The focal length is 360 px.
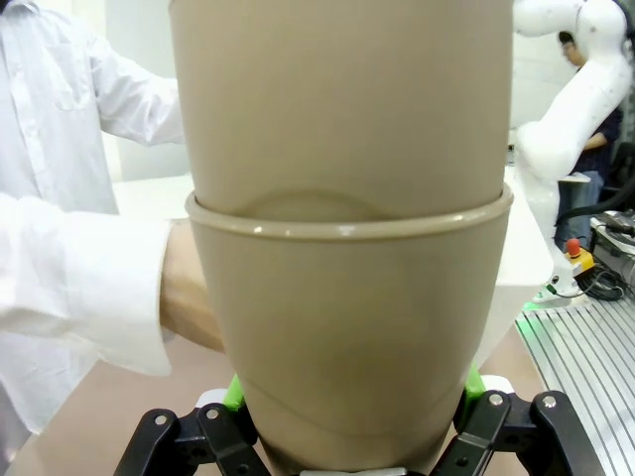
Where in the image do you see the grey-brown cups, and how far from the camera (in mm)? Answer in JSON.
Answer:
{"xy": [346, 297], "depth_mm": 63}

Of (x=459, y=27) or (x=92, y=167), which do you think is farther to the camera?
(x=92, y=167)

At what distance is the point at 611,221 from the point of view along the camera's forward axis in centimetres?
88.1

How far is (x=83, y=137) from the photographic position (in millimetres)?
456

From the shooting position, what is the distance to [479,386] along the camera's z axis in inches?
3.90

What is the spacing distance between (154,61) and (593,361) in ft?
8.348

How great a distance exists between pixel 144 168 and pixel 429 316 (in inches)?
62.07

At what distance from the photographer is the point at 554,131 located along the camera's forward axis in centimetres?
57.8

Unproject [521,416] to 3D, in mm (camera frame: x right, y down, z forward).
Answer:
(59, 50, 85)

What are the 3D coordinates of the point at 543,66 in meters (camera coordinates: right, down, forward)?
(2.109, -1.654, 2.610)

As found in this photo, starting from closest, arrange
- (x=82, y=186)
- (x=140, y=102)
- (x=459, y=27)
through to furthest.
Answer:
(x=459, y=27)
(x=82, y=186)
(x=140, y=102)

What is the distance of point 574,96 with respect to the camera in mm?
545

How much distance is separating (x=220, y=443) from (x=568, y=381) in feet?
2.193

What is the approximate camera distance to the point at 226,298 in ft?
0.244

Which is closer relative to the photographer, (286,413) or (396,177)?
(396,177)

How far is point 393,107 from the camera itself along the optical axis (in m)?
0.052

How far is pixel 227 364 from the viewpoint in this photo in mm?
445

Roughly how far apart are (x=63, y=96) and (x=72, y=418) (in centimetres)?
44.8
